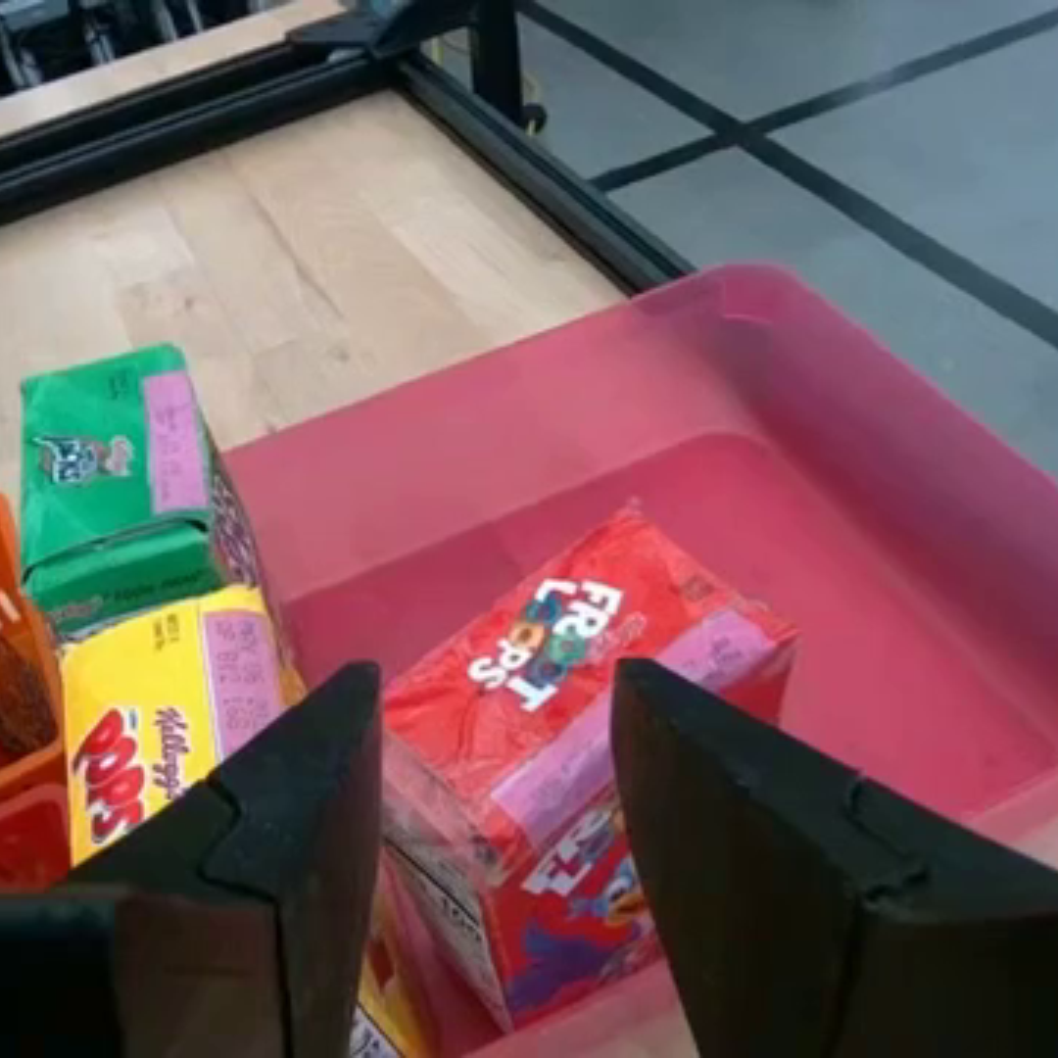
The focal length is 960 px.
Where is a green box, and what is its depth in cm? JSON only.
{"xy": [133, 518], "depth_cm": 20.1}
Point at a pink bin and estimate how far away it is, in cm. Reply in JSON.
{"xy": [1015, 650], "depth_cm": 26.9}
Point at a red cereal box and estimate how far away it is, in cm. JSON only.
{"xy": [504, 824], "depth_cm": 14.3}
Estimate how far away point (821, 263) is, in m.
1.665
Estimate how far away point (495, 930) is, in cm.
16.2
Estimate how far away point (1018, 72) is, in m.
1.991
